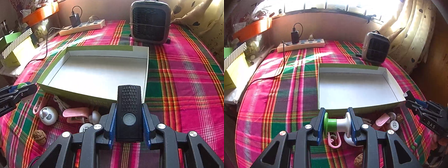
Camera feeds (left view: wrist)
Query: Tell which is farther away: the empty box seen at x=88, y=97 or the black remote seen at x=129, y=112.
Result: empty box
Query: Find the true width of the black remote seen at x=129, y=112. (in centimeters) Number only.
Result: 2.6
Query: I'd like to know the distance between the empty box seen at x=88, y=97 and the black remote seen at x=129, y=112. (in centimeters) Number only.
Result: 8.5
